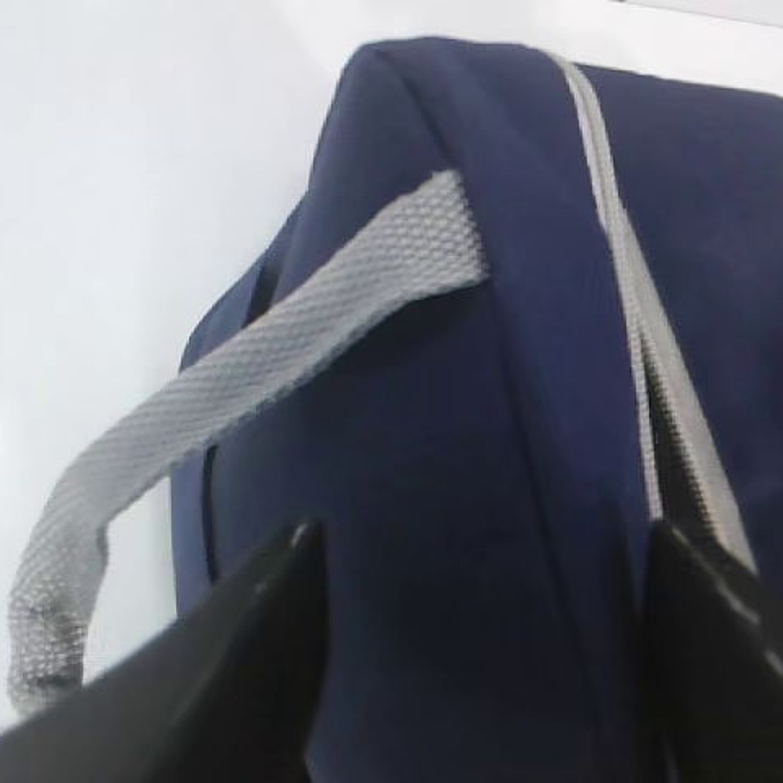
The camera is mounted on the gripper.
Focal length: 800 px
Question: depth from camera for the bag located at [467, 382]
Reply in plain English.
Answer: In this image, the depth of the bag located at [467, 382] is roughly 119 mm.

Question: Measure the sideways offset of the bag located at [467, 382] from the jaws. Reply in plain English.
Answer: Centering the tool tip on the bag located at [467, 382] calls for a sideways translation of 3 mm left.

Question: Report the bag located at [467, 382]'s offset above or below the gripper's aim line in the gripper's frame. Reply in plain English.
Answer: The up/down move of the end effector in its own frame that lines it up with the bag located at [467, 382] is 28 mm up.

